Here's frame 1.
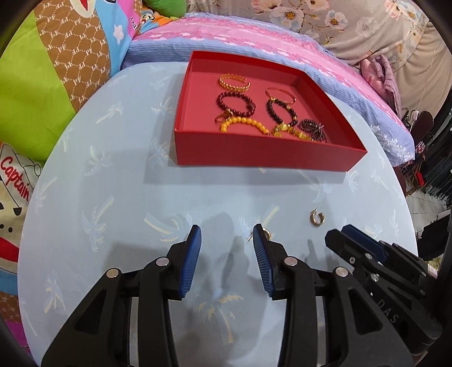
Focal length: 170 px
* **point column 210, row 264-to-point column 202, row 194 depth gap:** 1.2 inches
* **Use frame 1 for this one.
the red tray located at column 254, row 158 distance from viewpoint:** 6.8 inches
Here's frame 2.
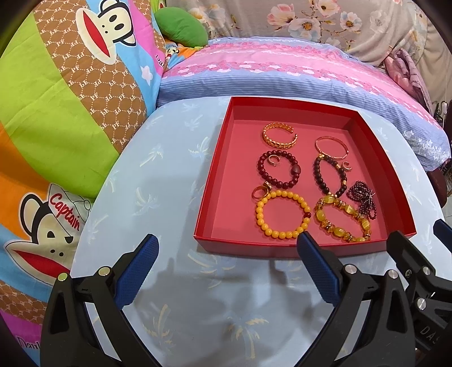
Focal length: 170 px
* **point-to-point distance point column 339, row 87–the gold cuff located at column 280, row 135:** 11.5 inches
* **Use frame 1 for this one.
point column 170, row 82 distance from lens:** 10.3 inches
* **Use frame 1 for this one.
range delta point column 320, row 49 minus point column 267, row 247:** 25.5 inches
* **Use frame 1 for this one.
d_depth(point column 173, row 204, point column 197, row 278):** 1.1 inches
